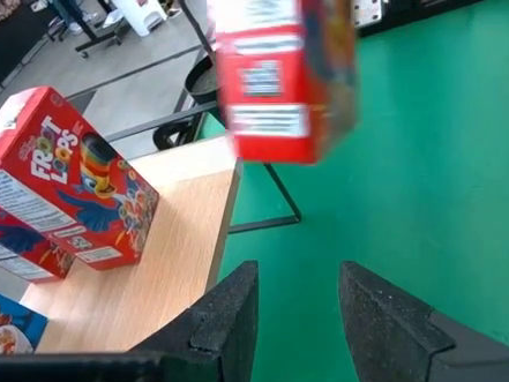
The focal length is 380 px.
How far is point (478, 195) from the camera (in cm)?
36.2
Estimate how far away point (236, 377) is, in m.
0.072
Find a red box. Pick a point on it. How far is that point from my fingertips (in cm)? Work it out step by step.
Where the fingertips would meet: pixel (299, 276), depth ≈ 11.0 cm
Red box: pixel (43, 165), depth ≈ 23.0 cm
Ahead = object depth - fingertip depth = 23.0 - 11.0 = 12.0 cm
Right of the fingertips ≈ -14.8 cm
Down from the fingertips ≈ -4.7 cm
Straight-line distance = sqrt(ahead^2 + right^2 + down^2) = sqrt(12.0^2 + (-14.8)^2 + (-4.7)^2) = 19.6 cm
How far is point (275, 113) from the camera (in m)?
0.163
